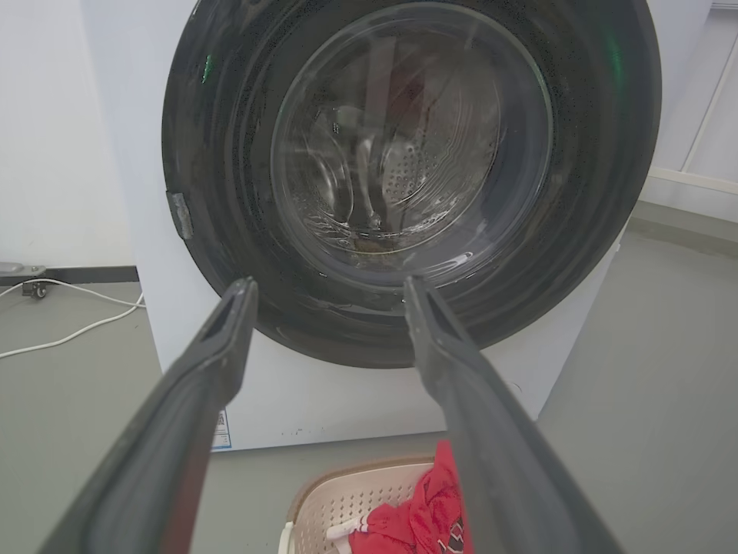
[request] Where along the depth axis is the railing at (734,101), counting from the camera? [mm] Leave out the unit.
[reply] 1390
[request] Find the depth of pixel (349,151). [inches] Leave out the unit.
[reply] 17.2
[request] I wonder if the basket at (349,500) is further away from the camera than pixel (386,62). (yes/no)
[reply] yes
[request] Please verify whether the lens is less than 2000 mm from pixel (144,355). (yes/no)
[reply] yes
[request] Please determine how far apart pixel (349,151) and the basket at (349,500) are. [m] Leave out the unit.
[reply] 0.446
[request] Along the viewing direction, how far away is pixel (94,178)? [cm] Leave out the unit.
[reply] 89.6
